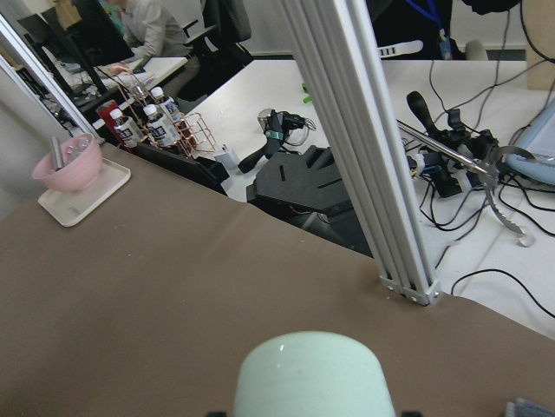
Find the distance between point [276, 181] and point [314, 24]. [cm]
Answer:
Somewhere around 47.5 cm.
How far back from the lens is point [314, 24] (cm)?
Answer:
29.9 cm.
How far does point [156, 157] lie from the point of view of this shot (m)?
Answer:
Looks like 1.054 m.
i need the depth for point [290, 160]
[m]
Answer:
Somewhere near 0.799 m.
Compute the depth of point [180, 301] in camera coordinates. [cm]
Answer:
About 66.3 cm from the camera.
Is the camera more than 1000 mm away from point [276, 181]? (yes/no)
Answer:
No
